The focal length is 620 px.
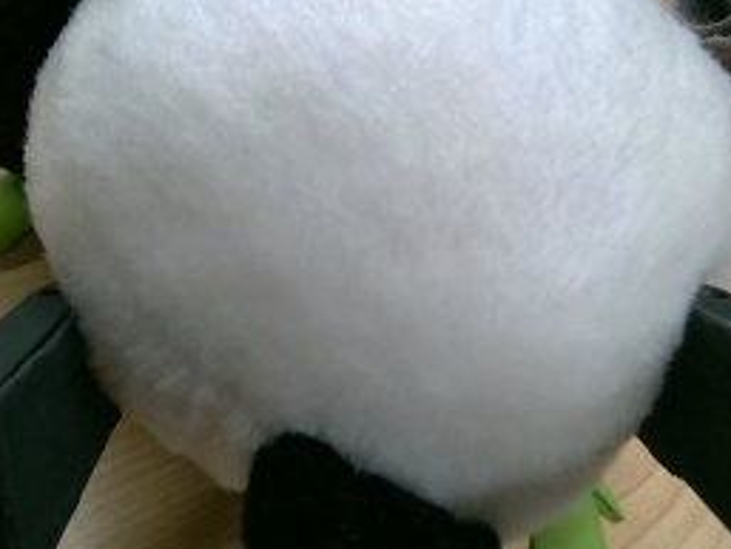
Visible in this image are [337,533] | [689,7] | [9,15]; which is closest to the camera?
[337,533]

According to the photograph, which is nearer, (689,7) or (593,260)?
(593,260)

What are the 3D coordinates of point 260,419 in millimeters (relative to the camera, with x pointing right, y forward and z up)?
(-14, 78, -19)

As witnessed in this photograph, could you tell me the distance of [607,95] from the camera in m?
0.076

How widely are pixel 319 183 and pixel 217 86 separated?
16 mm

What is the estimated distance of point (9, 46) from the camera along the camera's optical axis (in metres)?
0.110

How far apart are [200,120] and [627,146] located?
0.163ft

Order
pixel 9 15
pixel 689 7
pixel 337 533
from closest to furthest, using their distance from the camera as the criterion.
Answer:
1. pixel 337 533
2. pixel 9 15
3. pixel 689 7

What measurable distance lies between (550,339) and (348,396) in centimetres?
2.4

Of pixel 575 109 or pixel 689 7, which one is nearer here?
pixel 575 109

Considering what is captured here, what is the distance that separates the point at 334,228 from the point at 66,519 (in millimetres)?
51

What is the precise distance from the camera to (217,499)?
135 millimetres

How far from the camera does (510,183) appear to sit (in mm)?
72

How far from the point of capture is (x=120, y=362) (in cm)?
8.1

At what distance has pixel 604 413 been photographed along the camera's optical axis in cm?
7.7

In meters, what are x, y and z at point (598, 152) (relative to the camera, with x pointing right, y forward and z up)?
(0.027, 0.075, 0.014)

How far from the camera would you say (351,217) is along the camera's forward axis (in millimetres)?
70

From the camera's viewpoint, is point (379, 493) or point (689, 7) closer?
point (379, 493)

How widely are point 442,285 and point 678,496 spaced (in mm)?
144

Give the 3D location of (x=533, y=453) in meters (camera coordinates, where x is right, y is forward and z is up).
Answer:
(0.020, 0.075, -0.021)

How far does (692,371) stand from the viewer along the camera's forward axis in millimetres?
82

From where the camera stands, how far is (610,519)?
0.538 ft
